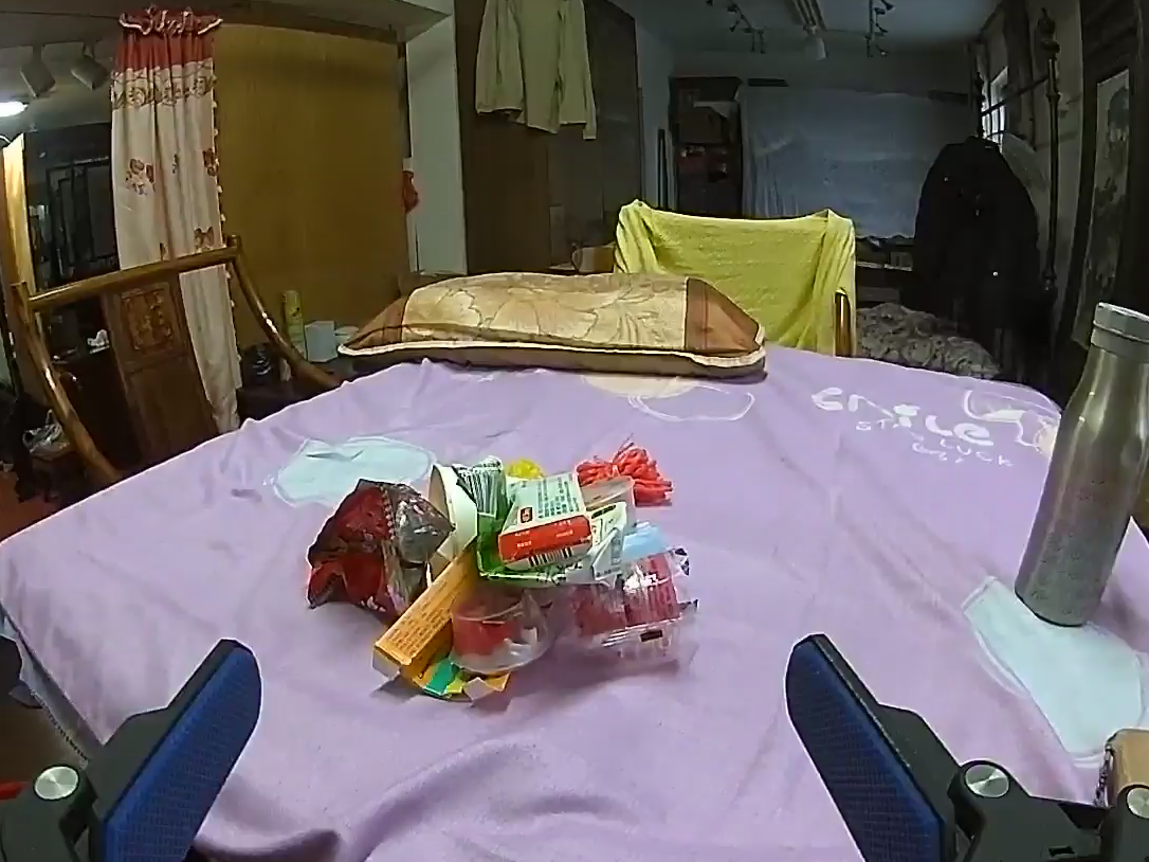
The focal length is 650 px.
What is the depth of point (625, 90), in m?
3.110
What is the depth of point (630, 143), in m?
3.251
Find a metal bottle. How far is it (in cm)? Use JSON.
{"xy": [1084, 521], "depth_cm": 30.4}
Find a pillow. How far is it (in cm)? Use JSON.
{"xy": [650, 324], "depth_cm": 85.8}
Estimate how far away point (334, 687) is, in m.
0.326
